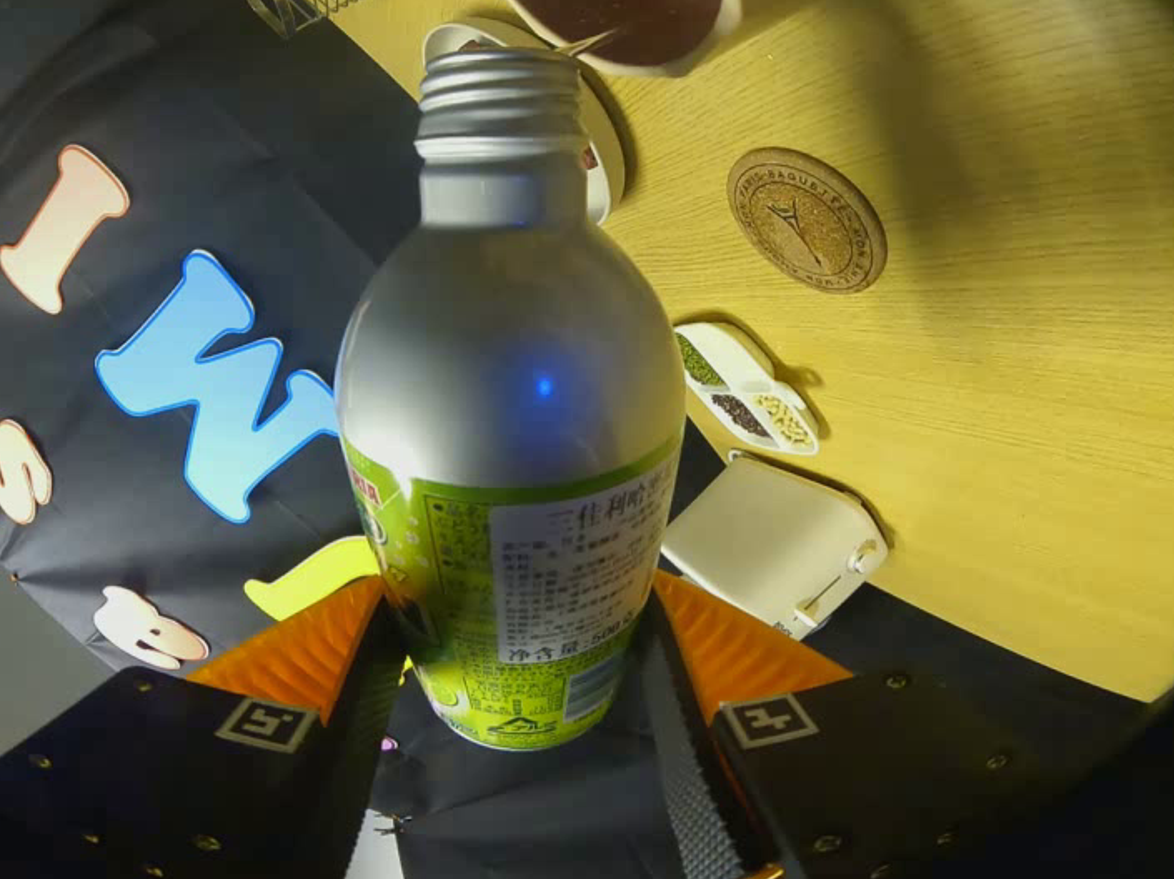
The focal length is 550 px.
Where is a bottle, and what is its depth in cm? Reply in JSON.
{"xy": [510, 368], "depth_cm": 7.4}
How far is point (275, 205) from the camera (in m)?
0.626
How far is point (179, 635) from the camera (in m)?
0.750
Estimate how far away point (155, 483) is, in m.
0.684
